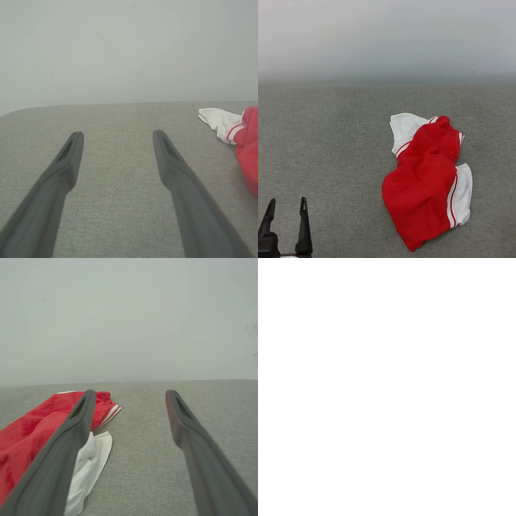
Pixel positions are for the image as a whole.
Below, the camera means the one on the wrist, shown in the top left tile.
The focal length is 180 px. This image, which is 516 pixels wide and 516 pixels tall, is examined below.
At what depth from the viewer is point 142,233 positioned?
0.641 ft

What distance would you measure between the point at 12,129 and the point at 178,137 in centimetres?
36.9

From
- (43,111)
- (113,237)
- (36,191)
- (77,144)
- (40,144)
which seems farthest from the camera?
(43,111)

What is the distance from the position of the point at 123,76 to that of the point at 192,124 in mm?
364

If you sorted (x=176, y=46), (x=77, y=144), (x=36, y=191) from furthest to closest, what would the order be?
(x=176, y=46)
(x=77, y=144)
(x=36, y=191)

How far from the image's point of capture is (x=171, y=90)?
663 millimetres

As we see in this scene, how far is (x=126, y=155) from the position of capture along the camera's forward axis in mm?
293

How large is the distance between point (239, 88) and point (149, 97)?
1.102 ft

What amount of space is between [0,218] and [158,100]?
1.940 ft

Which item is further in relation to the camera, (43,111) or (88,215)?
(43,111)

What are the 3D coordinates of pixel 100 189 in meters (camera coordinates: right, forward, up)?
(-0.039, 0.239, -0.083)

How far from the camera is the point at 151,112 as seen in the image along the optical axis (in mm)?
432

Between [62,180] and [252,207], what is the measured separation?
9.30 inches

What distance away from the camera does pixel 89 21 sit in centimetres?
55.4

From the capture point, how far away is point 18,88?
682 millimetres

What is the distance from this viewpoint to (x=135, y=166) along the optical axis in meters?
0.271

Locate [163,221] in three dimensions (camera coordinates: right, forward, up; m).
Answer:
(0.040, 0.204, -0.106)

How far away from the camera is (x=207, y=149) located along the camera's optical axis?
0.298 metres

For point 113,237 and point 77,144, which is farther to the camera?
point 113,237

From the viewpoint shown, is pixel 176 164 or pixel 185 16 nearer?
pixel 176 164

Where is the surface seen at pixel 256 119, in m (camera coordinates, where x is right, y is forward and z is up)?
(0.201, 0.273, 0.015)

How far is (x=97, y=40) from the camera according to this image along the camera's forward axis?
0.583m

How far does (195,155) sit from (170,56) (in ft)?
1.422
